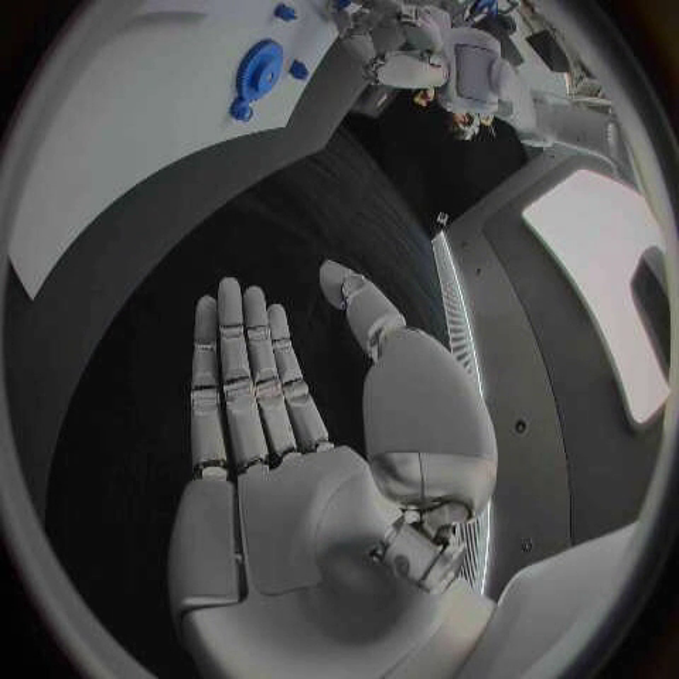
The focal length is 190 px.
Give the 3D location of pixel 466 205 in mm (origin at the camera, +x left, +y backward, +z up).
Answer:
(-1997, -2197, 1602)

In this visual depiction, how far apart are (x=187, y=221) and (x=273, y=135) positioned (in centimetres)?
20.4

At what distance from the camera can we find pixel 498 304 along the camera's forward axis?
1.553 metres

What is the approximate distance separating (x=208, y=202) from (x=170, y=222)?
85 millimetres

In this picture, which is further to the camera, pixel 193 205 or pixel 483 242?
pixel 483 242

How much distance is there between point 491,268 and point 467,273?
357 millimetres

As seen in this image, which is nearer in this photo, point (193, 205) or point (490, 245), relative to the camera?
point (193, 205)

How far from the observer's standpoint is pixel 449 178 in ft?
6.614

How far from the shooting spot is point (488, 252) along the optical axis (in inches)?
70.17

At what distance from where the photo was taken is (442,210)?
7.945 feet

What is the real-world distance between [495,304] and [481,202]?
4.548 ft

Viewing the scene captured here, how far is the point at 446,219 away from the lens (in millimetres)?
2498

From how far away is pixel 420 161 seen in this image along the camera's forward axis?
6.540ft

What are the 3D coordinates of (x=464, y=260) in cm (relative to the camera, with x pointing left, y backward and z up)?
(-176.5, -213.2, 83.9)

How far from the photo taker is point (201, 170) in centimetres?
17.3

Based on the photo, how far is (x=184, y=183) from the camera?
15.9 centimetres

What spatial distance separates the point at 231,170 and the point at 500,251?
102.08 inches

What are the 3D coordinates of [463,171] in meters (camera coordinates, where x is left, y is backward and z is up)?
(-1.761, -1.852, 1.812)

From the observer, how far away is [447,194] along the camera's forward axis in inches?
86.58

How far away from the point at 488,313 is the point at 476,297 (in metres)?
0.266
